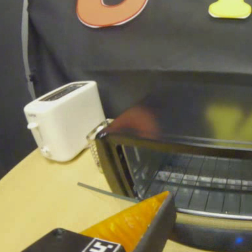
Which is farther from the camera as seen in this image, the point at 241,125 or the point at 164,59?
the point at 164,59

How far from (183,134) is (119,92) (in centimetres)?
50.2

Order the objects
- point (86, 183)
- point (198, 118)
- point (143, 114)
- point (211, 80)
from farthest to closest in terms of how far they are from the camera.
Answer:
point (211, 80)
point (86, 183)
point (143, 114)
point (198, 118)

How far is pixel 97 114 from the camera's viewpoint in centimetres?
65.4

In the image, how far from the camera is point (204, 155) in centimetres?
19.8

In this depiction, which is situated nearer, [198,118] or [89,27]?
[198,118]

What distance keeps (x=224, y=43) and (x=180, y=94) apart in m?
0.28

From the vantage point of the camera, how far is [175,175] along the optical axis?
0.36 metres

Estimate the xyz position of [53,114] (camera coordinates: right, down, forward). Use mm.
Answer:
(-184, -26, 491)

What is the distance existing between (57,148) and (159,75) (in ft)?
1.24

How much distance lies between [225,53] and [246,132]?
0.40 metres

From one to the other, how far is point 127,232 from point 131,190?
0.605 feet

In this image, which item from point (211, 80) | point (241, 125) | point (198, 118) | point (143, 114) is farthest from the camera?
point (211, 80)

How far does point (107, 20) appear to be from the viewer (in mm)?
617

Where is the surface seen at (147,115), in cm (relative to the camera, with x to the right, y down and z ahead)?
(3.0, -1.6, 29.3)

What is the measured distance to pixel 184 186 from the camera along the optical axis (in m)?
0.33

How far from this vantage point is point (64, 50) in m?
0.73

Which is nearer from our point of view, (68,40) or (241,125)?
(241,125)

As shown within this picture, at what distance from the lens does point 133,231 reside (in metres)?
0.11

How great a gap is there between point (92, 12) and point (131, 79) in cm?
31.2

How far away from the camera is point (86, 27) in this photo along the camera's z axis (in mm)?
658

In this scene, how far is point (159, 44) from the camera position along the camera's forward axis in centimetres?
57.7

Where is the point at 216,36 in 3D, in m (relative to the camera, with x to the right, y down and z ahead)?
(0.225, -0.286, 0.492)
